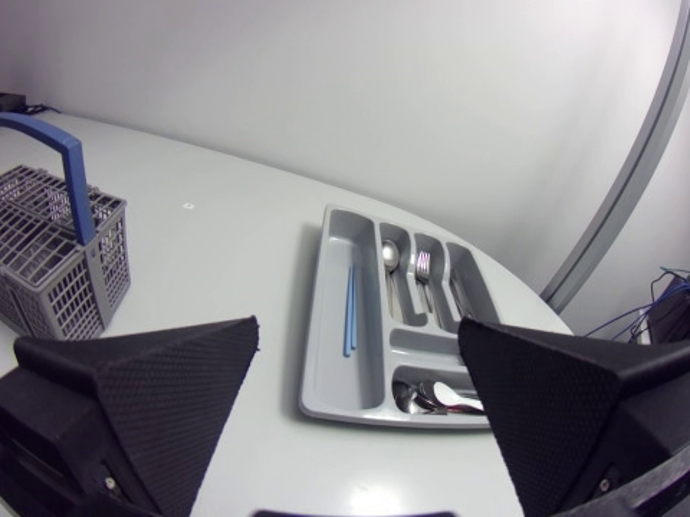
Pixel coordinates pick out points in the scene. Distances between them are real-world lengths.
**Question:** Point x=227, y=158 and point x=99, y=104: distance?
**Answer:** 18.4 in.

**Question:** Give me the range from the camera to point x=98, y=223.
**Answer:** 10.0 in.

**Question:** which of point x=628, y=177 and the organizer near x=325, y=388 does the camera see from farther away
**Answer:** Point x=628, y=177.

**Question:** What distance is point x=99, y=104 from the camera at?
**Answer:** 25.7 in.

**Question:** Is point x=258, y=249 less than 40 in away from where the picture was taken? (Y/N)
**Answer:** Y.

**Question:** Depth reading at point x=499, y=286?
**Answer:** 24.7 in.

